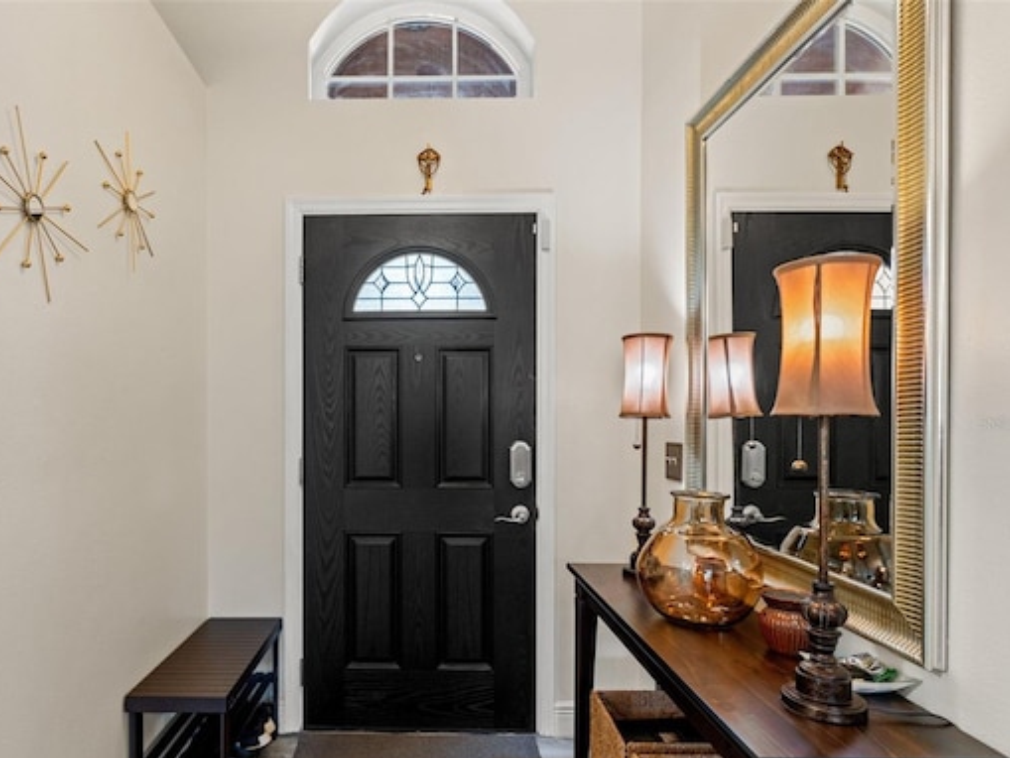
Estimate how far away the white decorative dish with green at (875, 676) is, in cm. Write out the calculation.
Opposite edges: (840, 657), (903, 691)
Physical size ≈ 13.2 cm
Size in pixels = √((903 - 840)² + (691 - 657)²) = 72 px
Focal length ≈ 630 px
Distance from the camera = focal length · physical size / size in pixels = 630 · 13.2 / 72 = 115.5 cm
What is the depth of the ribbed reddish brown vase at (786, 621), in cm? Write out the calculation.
Opposite edges: (782, 588), (782, 655)
Physical size ≈ 14.3 cm
Size in pixels = 655 - 588 = 67 px
Distance from the camera = focal length · physical size / size in pixels = 630 · 14.3 / 67 = 134.5 cm
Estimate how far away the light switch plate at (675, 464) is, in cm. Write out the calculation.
Opposite edges: (674, 441), (673, 482)
Physical size ≈ 14.3 cm
Size in pixels = √((674 - 673)² + (482 - 441)²) = 41 px
Distance from the camera = focal length · physical size / size in pixels = 630 · 14.3 / 41 = 219.7 cm
